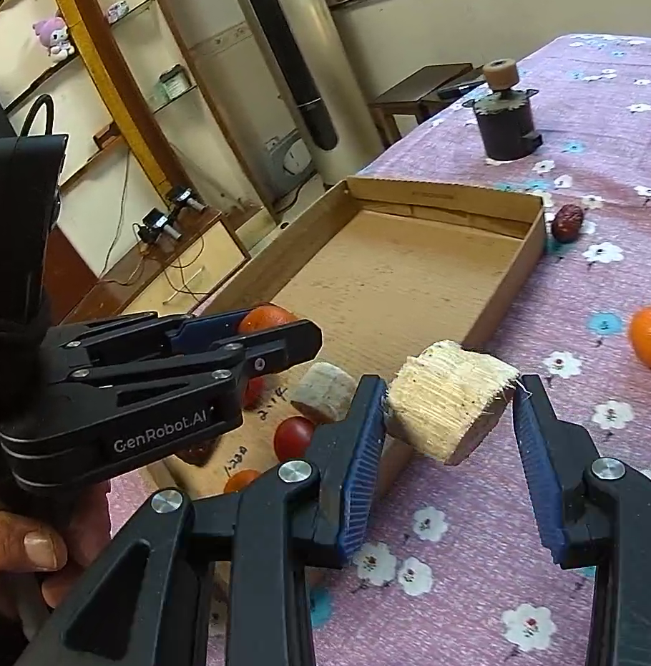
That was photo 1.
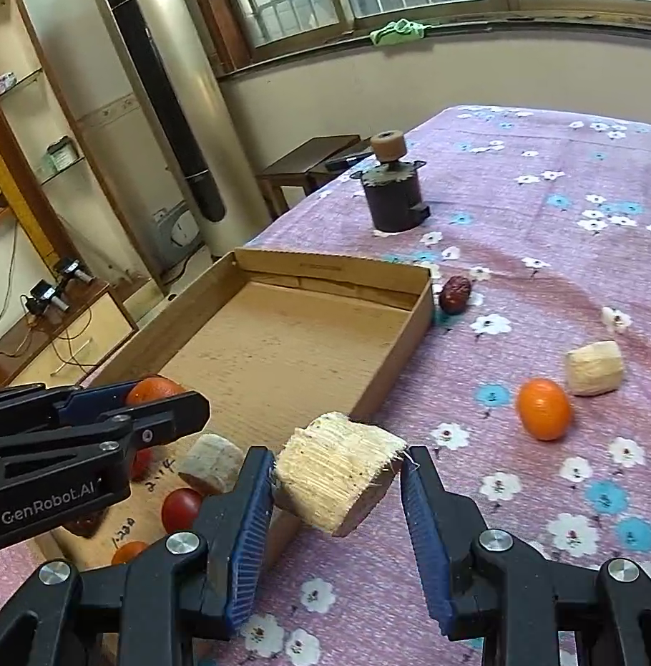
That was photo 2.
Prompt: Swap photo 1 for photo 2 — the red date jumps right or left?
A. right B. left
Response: B.

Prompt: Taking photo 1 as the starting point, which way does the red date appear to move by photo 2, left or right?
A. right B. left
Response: B.

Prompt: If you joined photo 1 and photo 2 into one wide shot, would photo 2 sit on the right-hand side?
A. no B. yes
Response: B.

